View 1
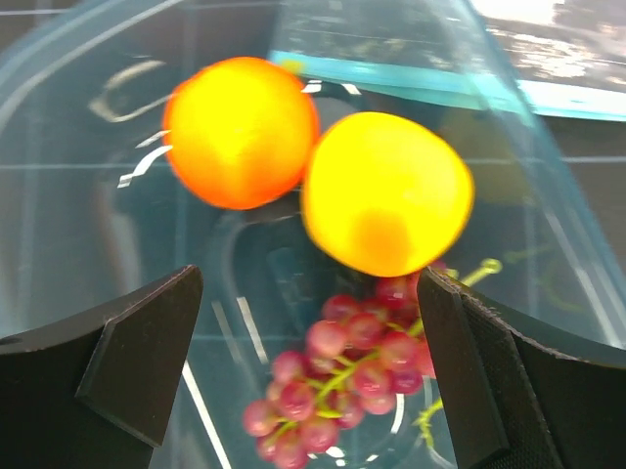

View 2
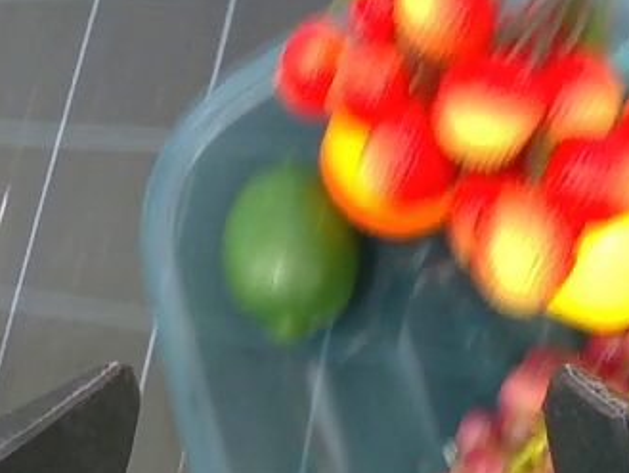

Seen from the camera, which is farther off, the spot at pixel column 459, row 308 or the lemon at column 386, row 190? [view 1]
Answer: The farther one is the lemon at column 386, row 190.
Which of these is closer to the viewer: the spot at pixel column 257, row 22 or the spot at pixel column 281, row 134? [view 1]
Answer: The spot at pixel column 281, row 134 is closer.
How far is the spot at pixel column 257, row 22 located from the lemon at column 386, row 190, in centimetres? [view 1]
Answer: 16.3 cm or so.
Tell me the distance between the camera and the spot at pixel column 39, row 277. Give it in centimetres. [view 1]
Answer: It's 24.4 cm away.
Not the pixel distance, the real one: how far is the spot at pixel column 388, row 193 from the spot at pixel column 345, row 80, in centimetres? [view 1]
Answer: It comes to 10.9 cm.
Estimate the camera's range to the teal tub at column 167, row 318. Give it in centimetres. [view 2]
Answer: Estimated at 33.8 cm.
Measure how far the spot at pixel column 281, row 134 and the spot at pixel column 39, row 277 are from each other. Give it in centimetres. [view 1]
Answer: They're about 19.0 cm apart.
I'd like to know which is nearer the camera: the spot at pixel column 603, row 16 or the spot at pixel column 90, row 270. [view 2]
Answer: The spot at pixel column 603, row 16 is closer.
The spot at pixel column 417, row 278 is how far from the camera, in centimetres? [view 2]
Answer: Looks like 38.0 cm.
